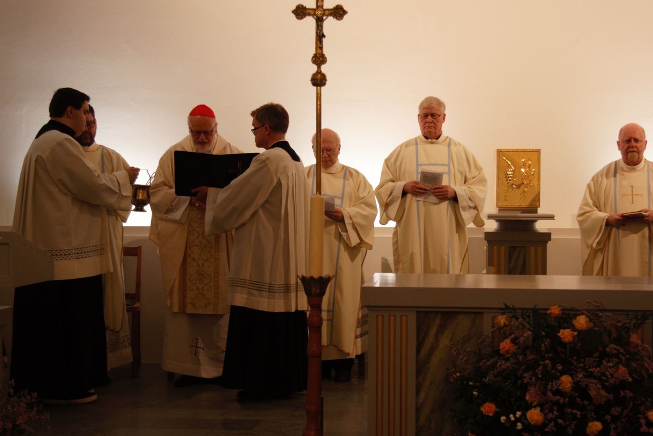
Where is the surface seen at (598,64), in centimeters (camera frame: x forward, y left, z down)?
(781, -278, -157)

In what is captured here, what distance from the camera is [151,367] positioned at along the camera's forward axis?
7119 mm

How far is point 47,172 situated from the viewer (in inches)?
210

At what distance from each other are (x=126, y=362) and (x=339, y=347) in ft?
5.69

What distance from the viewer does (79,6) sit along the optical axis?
7.98 metres

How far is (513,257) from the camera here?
6.77m

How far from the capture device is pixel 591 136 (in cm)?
783

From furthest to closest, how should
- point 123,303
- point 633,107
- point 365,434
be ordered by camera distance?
point 633,107 → point 123,303 → point 365,434

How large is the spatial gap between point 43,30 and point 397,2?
3648 millimetres

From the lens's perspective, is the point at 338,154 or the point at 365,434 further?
the point at 338,154

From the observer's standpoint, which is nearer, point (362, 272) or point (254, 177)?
point (254, 177)

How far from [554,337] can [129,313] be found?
528 centimetres

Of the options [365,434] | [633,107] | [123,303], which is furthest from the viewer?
[633,107]

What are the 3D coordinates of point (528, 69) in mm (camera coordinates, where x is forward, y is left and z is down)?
(7858, -2071, -1517)

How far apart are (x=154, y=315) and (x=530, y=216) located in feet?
12.1

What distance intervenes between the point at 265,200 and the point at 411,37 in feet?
10.9

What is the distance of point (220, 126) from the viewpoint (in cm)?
795

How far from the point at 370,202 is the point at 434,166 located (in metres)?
0.71

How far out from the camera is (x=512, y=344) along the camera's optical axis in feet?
9.63

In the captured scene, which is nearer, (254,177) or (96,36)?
(254,177)

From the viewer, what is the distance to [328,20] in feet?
25.9

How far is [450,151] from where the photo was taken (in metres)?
6.99

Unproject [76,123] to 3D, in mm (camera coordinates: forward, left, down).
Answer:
(5518, 1760, -666)
